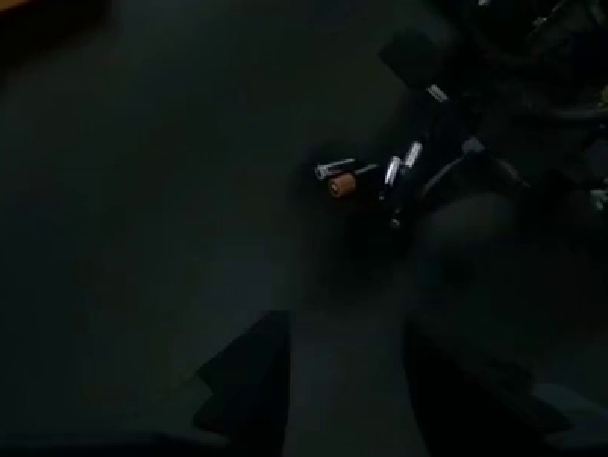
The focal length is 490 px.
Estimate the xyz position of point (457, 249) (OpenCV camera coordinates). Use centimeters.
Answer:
(12.3, 1.7, 39.5)

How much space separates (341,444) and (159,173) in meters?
0.206

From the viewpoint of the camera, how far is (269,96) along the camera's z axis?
0.390 metres

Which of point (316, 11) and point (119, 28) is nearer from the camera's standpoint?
point (119, 28)

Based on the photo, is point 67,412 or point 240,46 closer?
point 67,412

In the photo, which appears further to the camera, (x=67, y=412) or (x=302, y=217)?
(x=302, y=217)

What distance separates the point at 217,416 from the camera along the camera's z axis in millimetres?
60

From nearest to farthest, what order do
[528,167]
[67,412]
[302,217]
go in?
[67,412] → [528,167] → [302,217]

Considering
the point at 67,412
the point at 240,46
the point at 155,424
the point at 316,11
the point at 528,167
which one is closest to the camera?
the point at 155,424

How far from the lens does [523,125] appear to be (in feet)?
0.911

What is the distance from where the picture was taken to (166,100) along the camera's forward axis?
352 millimetres

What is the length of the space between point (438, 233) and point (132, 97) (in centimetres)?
25.2

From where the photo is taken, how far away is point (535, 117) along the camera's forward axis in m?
0.275

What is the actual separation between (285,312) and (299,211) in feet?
0.251

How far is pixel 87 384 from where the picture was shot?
0.255 m

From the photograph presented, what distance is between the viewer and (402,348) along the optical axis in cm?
33.6

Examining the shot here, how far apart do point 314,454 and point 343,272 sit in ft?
0.397

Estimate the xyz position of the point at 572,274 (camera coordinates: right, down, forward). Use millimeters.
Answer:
(238, 41, 434)

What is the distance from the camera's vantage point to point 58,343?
0.846ft

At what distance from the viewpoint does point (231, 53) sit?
0.395 metres

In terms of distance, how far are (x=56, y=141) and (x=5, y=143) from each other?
0.028 meters

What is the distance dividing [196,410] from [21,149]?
0.291 metres

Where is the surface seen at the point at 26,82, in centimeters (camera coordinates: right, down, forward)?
(-17.9, -9.4, 31.7)
